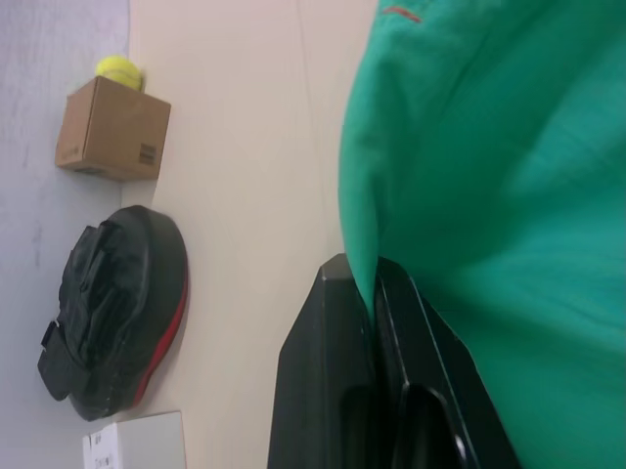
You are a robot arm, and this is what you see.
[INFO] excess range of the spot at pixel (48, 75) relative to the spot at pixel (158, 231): 14 centimetres.
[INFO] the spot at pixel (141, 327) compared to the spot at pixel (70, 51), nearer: The spot at pixel (141, 327).
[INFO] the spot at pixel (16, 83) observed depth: 53 centimetres.
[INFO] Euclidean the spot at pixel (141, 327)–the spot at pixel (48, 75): 43 centimetres.
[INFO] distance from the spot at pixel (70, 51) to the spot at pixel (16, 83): 10 centimetres.
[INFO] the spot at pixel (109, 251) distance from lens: 41 centimetres.
